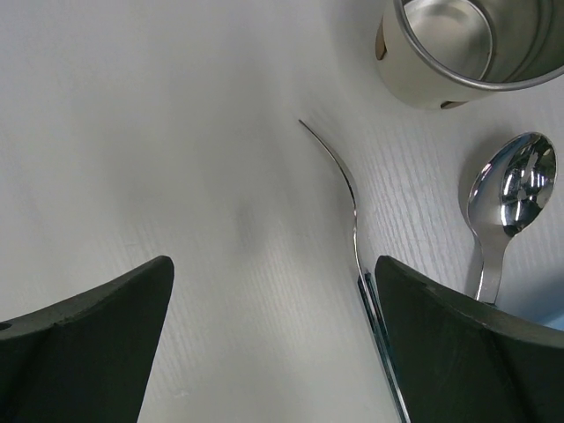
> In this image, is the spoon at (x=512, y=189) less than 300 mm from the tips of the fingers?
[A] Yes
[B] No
A
